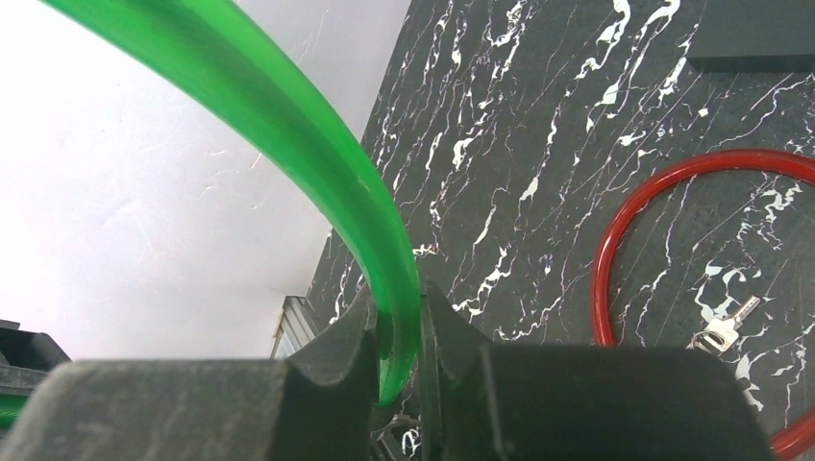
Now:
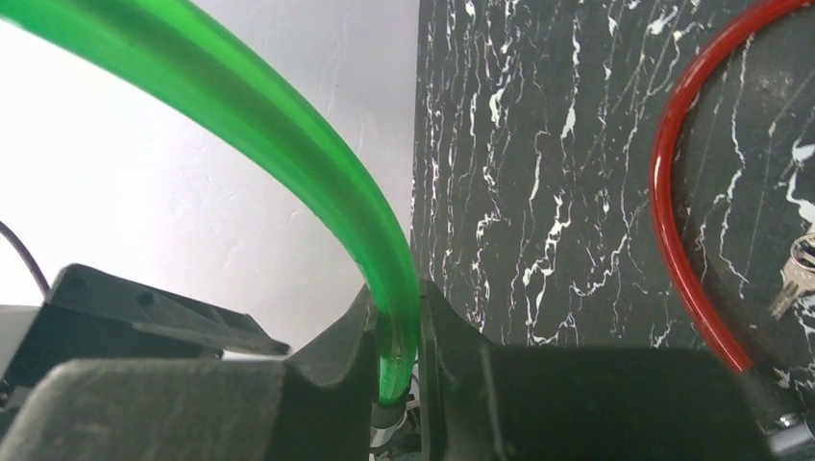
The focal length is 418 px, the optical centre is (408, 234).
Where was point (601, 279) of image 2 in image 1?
[527, 329]
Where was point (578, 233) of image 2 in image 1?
[515, 285]
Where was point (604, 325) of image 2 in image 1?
hidden
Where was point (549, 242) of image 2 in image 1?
[484, 286]
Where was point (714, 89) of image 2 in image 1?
[659, 204]
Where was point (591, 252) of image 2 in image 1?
[524, 304]
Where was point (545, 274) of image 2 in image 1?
[473, 313]
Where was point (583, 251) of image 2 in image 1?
[516, 301]
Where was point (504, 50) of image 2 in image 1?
[482, 106]
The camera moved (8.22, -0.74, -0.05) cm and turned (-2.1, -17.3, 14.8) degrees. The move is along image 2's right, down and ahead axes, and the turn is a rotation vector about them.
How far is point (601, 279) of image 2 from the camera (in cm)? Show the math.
Match in image 1: (527, 329)
Lens distortion: small
With the camera's turn undone = (527, 329) rotated by (2.1, 17.3, -14.8) degrees = (702, 270)
Shift in x = 702 - 601 = 101 px
Pixels from centre = 702 - 408 = 294 px
Depth = (focal length * move right - pixels from centre * move ahead) / shift = (418 * 8.22 - 294 * (-0.05)) / 101 = (3435.96 - (-14.7)) / 101 = 3450.66 / 101 = 34.2 cm
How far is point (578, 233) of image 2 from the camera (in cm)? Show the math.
Match in image 1: (515, 285)
Lens distortion: small
With the camera's turn undone = (515, 285) rotated by (2.1, 17.3, -14.8) degrees = (673, 225)
Shift in x = 673 - 578 = 95 px
Pixels from centre = 673 - 408 = 265 px
Depth = (focal length * move right - pixels from centre * move ahead) / shift = (418 * 8.22 - 265 * (-0.05)) / 95 = (3435.96 - (-13.25)) / 95 = 3449.21 / 95 = 36.3 cm
